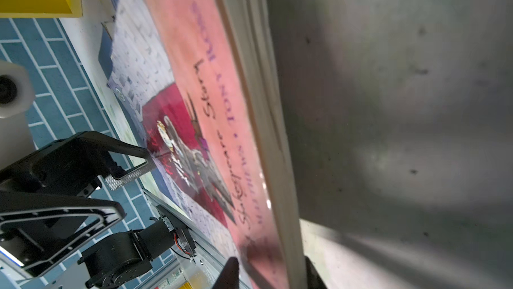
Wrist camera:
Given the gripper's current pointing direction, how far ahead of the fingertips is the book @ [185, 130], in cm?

3.9 cm.

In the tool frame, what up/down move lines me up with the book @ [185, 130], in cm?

Up: 5.2 cm.

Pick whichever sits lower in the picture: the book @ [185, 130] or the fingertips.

The fingertips.

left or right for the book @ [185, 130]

Left.

